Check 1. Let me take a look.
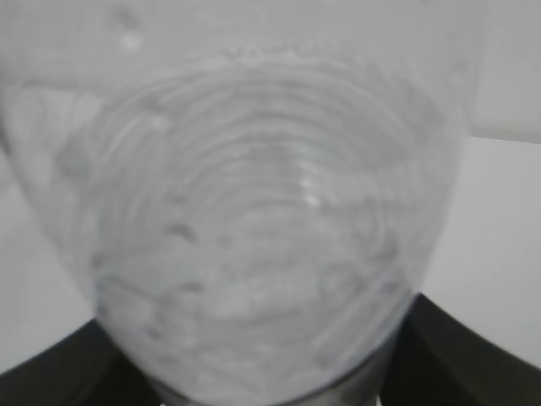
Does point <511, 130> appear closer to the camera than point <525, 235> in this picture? nope
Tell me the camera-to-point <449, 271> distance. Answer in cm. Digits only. 27.5
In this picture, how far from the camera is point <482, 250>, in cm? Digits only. 28.7
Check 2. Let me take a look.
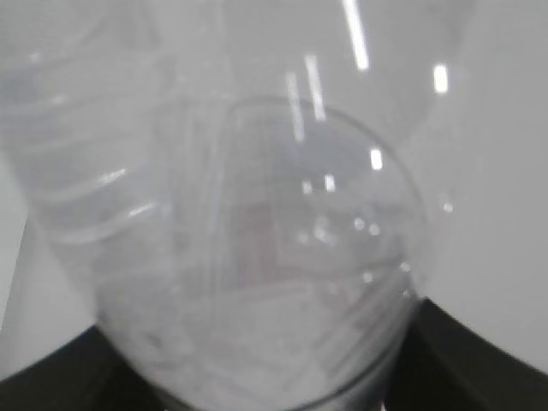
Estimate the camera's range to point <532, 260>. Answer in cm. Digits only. 30.0
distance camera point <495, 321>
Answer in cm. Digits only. 29.4
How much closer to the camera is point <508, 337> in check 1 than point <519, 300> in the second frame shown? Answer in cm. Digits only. 5.9
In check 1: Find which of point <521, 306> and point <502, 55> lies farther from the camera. point <502, 55>
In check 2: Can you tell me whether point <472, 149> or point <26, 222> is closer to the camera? point <472, 149>
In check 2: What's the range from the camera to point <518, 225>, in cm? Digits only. 30.8
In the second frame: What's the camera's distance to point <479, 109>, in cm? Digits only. 33.0
